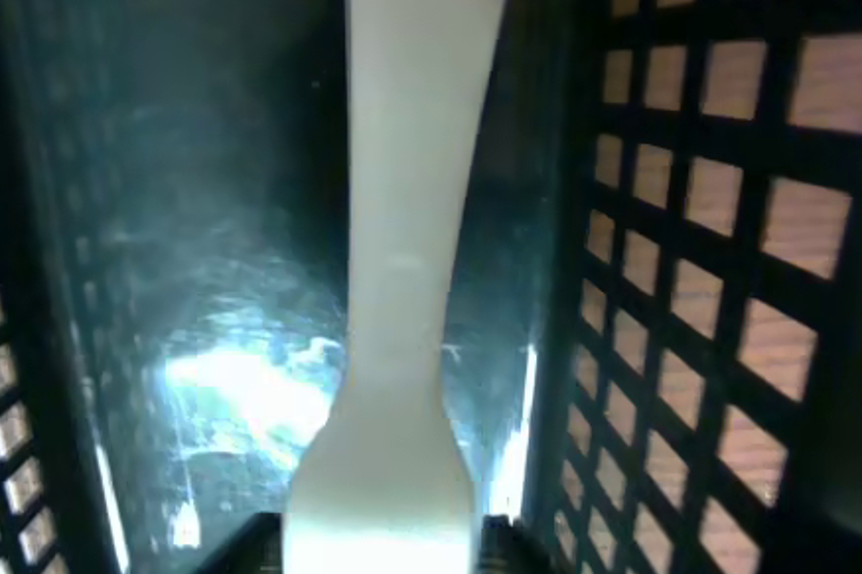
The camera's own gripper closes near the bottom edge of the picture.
the white fork vertical displacement from fingertip boresight, wrist camera	1 centimetre up
